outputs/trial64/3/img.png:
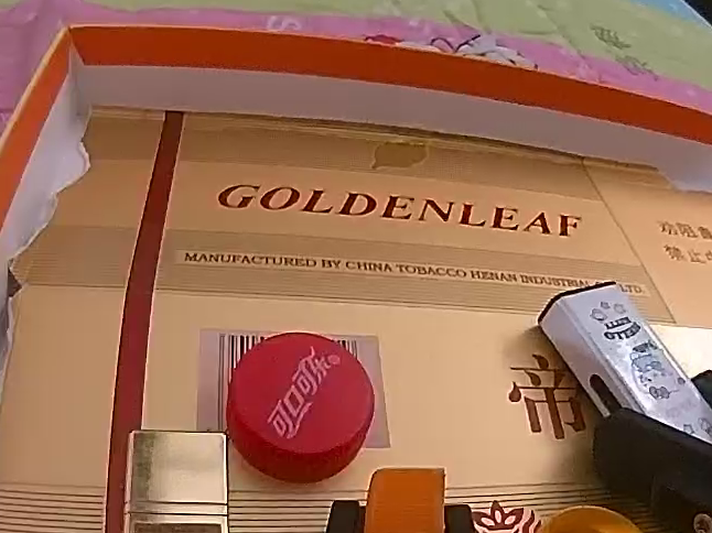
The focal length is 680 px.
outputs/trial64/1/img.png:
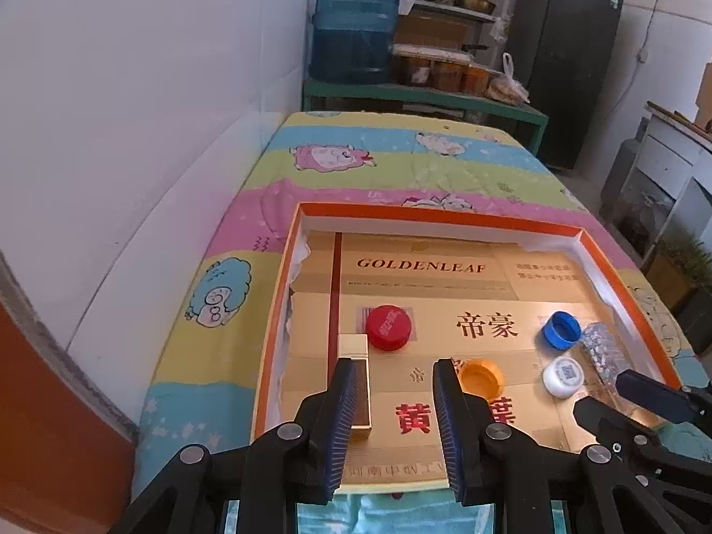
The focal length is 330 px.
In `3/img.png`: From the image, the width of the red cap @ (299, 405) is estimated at 1 in.
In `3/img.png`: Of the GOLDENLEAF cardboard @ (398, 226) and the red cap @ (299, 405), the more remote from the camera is the GOLDENLEAF cardboard.
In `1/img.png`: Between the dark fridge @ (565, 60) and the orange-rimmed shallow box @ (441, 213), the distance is 81 in.
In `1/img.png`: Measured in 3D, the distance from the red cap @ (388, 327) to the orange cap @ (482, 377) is 3 in.
